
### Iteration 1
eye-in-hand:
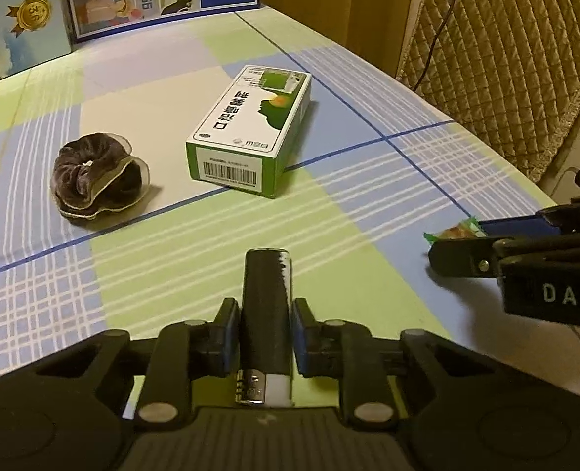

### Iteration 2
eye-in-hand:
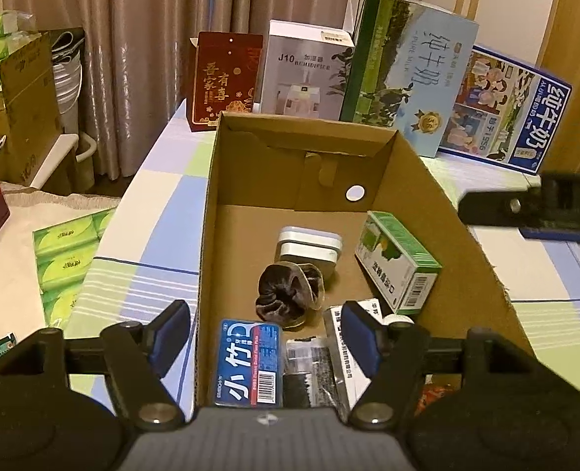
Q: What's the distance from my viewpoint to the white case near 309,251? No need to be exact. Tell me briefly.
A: Close to 348 millimeters.
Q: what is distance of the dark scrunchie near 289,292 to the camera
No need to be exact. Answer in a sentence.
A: I'd estimate 327 millimeters.
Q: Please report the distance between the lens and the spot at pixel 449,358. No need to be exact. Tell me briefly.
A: Roughly 88 millimeters.
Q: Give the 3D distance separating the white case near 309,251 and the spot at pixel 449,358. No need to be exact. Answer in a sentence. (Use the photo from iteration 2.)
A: It's about 261 millimeters.
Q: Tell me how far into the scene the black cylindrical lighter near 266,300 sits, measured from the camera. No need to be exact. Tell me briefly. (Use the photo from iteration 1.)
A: Estimated at 158 millimeters.
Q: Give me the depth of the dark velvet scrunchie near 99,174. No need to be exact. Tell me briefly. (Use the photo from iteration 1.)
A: Approximately 179 millimeters.
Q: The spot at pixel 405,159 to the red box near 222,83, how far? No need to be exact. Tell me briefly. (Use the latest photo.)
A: roughly 321 millimeters
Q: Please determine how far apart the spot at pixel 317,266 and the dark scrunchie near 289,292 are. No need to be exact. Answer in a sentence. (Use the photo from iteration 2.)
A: It comes to 46 millimeters.
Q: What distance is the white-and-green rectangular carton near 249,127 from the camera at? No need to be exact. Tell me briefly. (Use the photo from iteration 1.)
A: Depth: 218 millimeters.
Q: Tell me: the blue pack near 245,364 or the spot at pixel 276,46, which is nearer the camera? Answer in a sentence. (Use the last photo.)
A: I'd say the blue pack near 245,364.
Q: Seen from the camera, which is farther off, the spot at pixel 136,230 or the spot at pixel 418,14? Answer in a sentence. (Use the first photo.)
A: The spot at pixel 418,14, it's more distant.
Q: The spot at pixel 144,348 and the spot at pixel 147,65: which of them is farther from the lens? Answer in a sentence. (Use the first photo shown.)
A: It's the spot at pixel 147,65.
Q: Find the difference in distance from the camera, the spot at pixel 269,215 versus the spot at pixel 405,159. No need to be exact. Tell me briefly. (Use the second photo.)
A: 61 millimeters, approximately.
